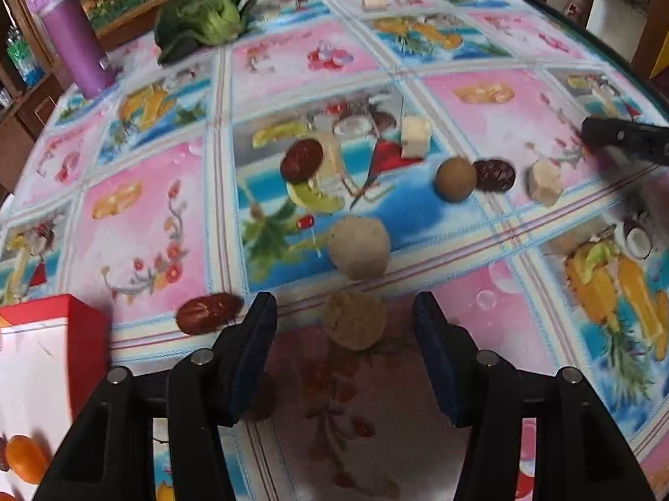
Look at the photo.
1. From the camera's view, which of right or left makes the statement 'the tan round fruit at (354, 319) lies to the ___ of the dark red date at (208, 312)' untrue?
Left.
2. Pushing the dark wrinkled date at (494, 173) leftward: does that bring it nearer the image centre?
Yes.
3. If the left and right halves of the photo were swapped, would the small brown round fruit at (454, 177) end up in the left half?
Yes.
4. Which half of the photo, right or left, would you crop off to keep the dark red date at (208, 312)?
Right.
